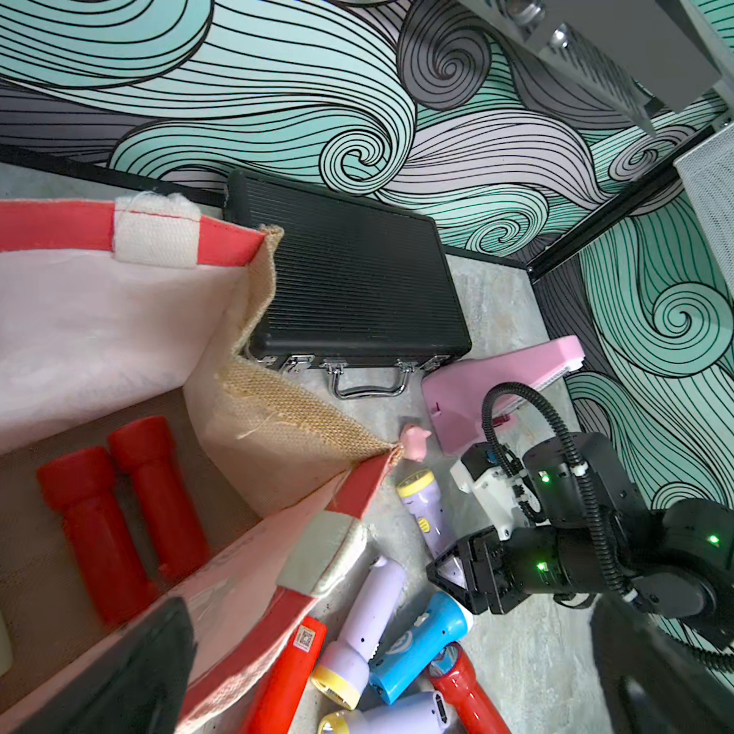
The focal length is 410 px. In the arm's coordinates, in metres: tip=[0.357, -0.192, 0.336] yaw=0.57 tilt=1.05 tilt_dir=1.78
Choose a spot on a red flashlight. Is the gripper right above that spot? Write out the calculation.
Red flashlight: at (449, 671)
Where the gripper would land: (245, 606)
Gap right in the image: about 0.260 m
Gap up in the image: about -0.058 m
Image right, in the arm's axes = (cos(yaw), sin(yaw)) = (cos(0.57), sin(0.57)) = (0.842, 0.540)
Image up, in the arm's axes = (-sin(yaw), cos(yaw)) = (-0.540, 0.842)
Move = gap right * image right + gap up * image up = 0.260 * (0.842, 0.540) + (-0.058) * (-0.540, 0.842) = (0.250, 0.092) m
New position = tip + move = (0.357, -0.192) + (0.250, 0.092) = (0.607, -0.100) m
Distance to move = sqrt(0.250^2 + 0.092^2) = 0.266 m
Lined up (within 0.02 m)? 0.266 >= 0.02, so no
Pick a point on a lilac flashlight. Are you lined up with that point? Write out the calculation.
Lilac flashlight: at (339, 679)
Where the gripper would land: (245, 606)
Gap right in the image: about 0.133 m
Gap up in the image: about -0.056 m
Image right, in the arm's axes = (cos(yaw), sin(yaw)) = (cos(0.57), sin(0.57)) = (0.842, 0.540)
Image up, in the arm's axes = (-sin(yaw), cos(yaw)) = (-0.540, 0.842)
Move = gap right * image right + gap up * image up = 0.133 * (0.842, 0.540) + (-0.056) * (-0.540, 0.842) = (0.142, 0.025) m
New position = tip + move = (0.357, -0.192) + (0.142, 0.025) = (0.499, -0.167) m
Distance to move = sqrt(0.142^2 + 0.025^2) = 0.144 m
Lined up (within 0.02 m)? 0.144 >= 0.02, so no
